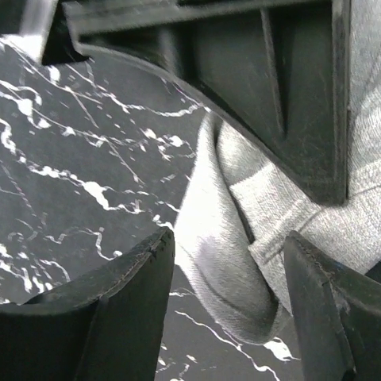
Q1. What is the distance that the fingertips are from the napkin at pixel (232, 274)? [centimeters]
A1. About 2.4 centimeters from the napkin at pixel (232, 274).

